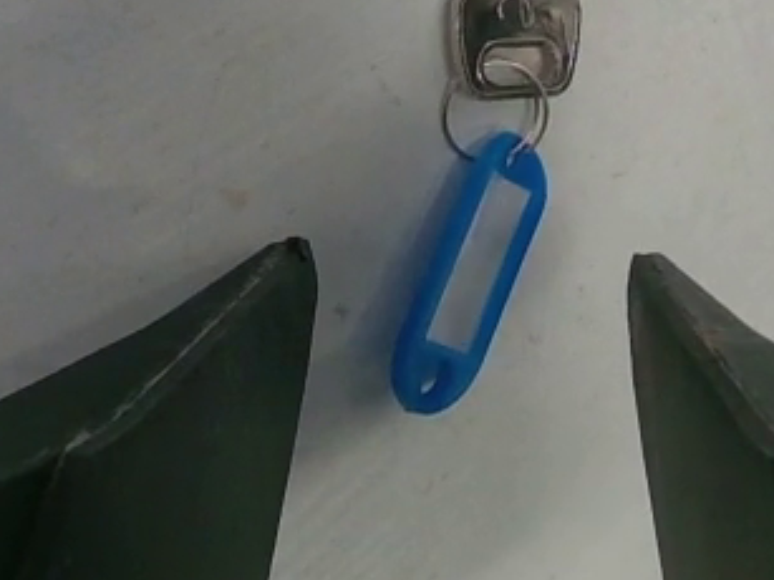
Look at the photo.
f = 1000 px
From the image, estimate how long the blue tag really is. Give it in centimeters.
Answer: 4.8 cm.
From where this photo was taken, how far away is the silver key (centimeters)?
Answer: 16.1 cm.
